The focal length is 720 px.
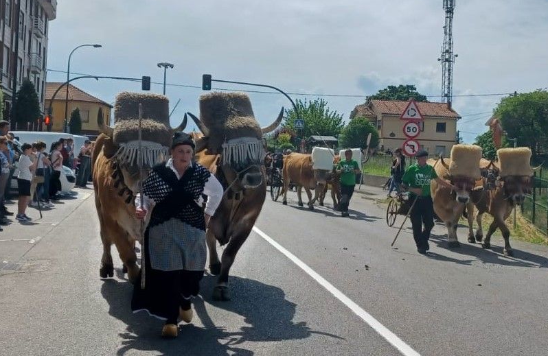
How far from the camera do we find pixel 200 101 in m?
9.10

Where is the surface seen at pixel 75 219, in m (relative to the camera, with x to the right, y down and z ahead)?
(-4.64, 0.96, 16.83)

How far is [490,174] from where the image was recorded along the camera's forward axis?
13953 mm

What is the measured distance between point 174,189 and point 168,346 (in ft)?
4.41

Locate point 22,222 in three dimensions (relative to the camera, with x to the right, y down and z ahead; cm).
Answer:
(-546, 97, 1568)

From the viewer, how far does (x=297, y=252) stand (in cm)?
1206

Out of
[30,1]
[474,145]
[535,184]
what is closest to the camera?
[474,145]

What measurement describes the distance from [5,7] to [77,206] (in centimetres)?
2950

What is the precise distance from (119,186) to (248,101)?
7.19ft

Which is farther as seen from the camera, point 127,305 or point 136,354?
point 127,305

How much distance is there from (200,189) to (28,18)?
52.9 meters

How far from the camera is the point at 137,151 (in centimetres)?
787

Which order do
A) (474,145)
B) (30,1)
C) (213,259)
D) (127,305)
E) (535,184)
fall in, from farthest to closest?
(30,1)
(535,184)
(474,145)
(213,259)
(127,305)

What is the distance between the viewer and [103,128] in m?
8.28

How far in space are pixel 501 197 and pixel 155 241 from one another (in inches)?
365

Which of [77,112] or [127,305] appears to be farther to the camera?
[77,112]

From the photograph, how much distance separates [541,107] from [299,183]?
46.8 meters

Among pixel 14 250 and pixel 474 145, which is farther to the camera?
pixel 474 145

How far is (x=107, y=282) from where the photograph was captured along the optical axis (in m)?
8.94

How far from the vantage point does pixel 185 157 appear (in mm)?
6330

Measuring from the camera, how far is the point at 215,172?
8837 mm

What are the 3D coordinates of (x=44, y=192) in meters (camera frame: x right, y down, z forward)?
(-6.53, 0.41, 20.59)

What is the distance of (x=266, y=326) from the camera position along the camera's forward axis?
6866 mm
